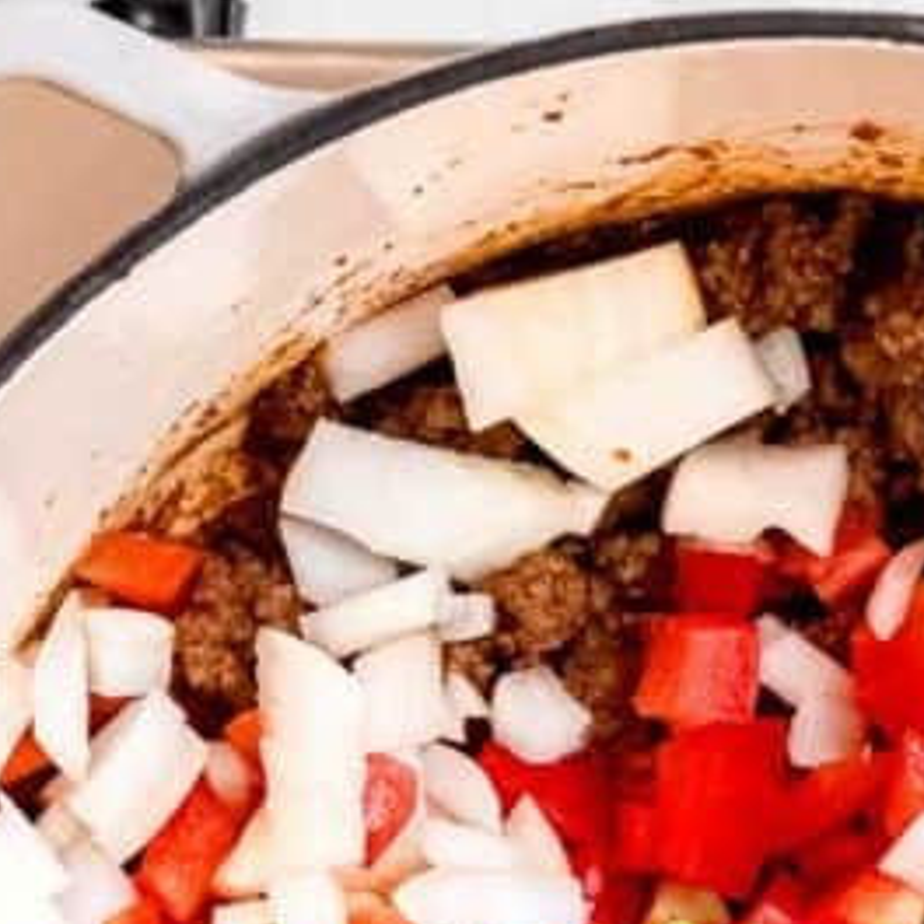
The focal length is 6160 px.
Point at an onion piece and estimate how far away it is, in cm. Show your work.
Location: (428, 502)
Edge pixels: (285, 484), (593, 523)
Span in pixels = sqrt((593 - 285)^2 + (523 - 484)^2) = 310 px
Actual span ≈ 3.9 cm
Depth = focal length * actual span / span in pixels = 6160 * 3.9 / 310 = 77.5 cm
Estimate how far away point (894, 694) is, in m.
0.766
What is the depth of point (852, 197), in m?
0.759
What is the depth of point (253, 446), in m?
0.768
